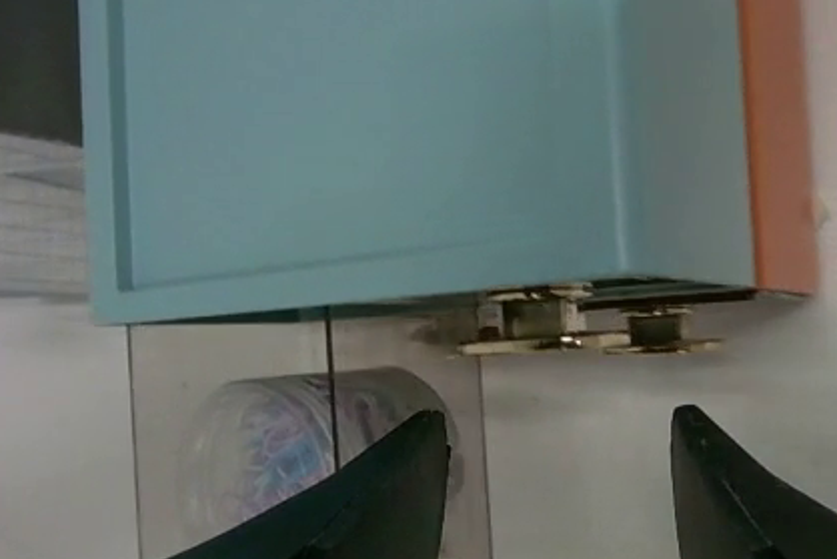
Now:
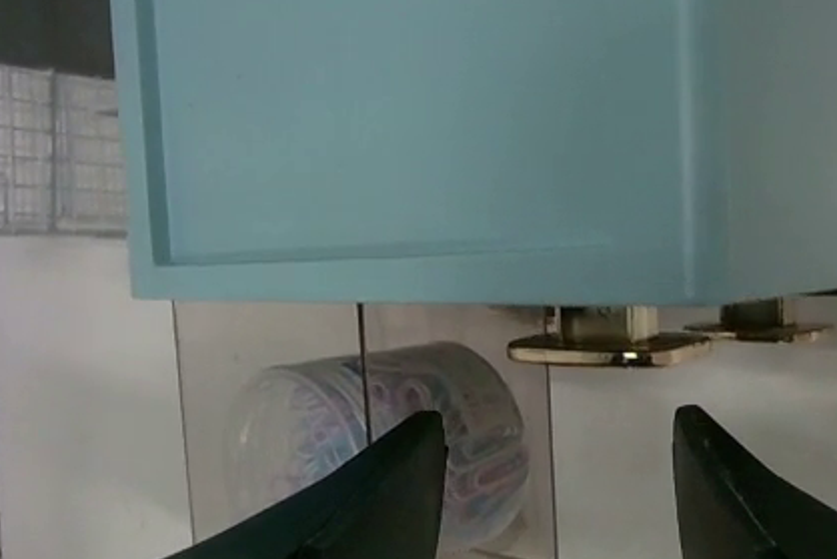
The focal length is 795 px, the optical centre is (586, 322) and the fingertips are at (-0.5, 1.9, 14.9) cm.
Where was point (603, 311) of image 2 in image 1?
[541, 302]
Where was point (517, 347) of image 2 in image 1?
[466, 344]
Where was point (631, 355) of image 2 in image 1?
[568, 339]
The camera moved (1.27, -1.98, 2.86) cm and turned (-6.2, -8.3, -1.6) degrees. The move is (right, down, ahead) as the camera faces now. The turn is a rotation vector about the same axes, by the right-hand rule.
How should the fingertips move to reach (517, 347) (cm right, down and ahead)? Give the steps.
In image 1: (466, 344)
Lens distortion: small
Corrected for the turn = (466, 344) rotated by (6.2, 8.3, 1.6) degrees = (583, 256)
Parallax in y = 256 - 347 = -91 px
Pixels from centre = 256 - 322 = -66 px
Depth = (focal length · move down - pixels from centre · move ahead) / parallax = (795 · (-1.98) - (-66) · 2.86) / (-91) = (-1574.1 - (-188.76)) / (-91) = -1385.34 / (-91) = 15.2 cm
Right of the camera = (x - centre x) · depth / focal length = (517 - 586) · 15.2 / 795 = -1.3 cm
Down from the camera = (y - centre y) · depth / focal length = (347 - 322) · 15.2 / 795 = 0.5 cm
From the fingertips = (right, down, depth) - fingertips = (-1.3, 0.5, 15.2) - (-0.5, 1.9, 14.9) = (-0.8, -1.4, 0.3) cm
Would closing now pinch that exact spot? maybe
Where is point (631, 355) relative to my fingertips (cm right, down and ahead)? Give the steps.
In image 1: (568, 339)
Lens distortion: small
Corrected for the turn = (568, 339) rotated by (6.2, 8.3, 1.6) degrees = (685, 254)
Parallax in y = 254 - 355 = -101 px
Pixels from centre = 254 - 322 = -68 px
Depth = (focal length · move down - pixels from centre · move ahead) / parallax = (795 · (-1.98) - (-68) · 2.86) / (-101) = (-1574.1 - (-194.48)) / (-101) = -1379.62 / (-101) = 13.7 cm
Right of the camera = (x - centre x) · depth / focal length = (631 - 586) · 13.7 / 795 = 0.8 cm
Down from the camera = (y - centre y) · depth / focal length = (355 - 322) · 13.7 / 795 = 0.6 cm
From the fingertips = (right, down, depth) - fingertips = (0.8, 0.6, 13.7) - (-0.5, 1.9, 14.9) = (1.3, -1.3, -1.2) cm
Would closing now pinch that exact spot? maybe
